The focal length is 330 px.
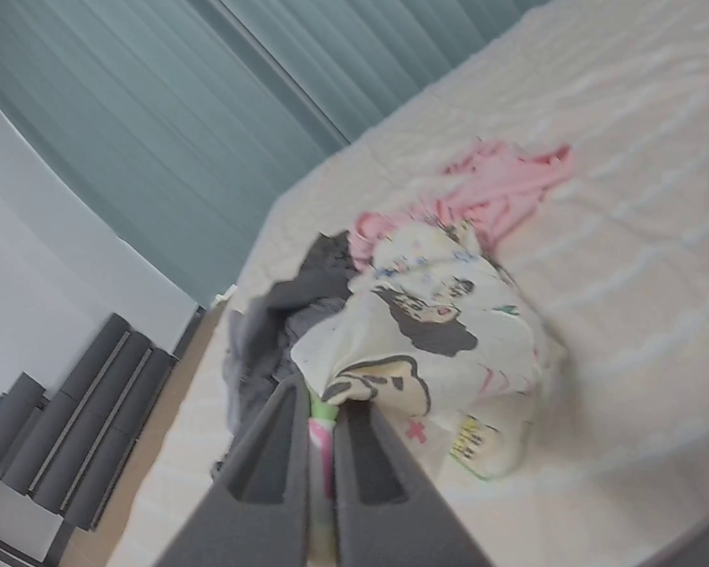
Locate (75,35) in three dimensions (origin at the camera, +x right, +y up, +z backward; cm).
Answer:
(-144.7, 121.2, -102.2)

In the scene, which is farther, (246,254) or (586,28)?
(246,254)

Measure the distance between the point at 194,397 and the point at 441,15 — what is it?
60.42 inches

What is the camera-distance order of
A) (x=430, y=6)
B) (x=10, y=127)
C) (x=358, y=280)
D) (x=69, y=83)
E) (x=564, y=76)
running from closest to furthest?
(x=358, y=280), (x=564, y=76), (x=430, y=6), (x=69, y=83), (x=10, y=127)

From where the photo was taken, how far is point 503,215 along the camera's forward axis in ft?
1.354

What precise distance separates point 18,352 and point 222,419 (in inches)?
79.73

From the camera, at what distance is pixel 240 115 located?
1.372m

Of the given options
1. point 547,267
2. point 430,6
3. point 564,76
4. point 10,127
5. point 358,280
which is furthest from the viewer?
point 10,127

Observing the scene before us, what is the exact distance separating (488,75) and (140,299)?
7.528 ft

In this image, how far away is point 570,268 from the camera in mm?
326

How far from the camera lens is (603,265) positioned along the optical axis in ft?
0.975

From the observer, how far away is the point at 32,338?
5.134 ft

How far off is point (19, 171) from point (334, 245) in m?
2.272

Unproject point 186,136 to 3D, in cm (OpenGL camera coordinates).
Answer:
(-86.8, 73.4, -145.7)

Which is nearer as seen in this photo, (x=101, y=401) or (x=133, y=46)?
(x=133, y=46)

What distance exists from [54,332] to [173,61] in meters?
1.894

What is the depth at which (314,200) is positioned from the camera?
39.96 inches

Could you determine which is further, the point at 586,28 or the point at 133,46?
the point at 133,46

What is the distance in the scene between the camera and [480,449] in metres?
0.261

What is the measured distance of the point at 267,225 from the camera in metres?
1.213

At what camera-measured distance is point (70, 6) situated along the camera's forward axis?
909 mm

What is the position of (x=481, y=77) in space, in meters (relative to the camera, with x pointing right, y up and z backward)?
(0.358, 0.525, -0.754)

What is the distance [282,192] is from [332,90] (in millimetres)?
604
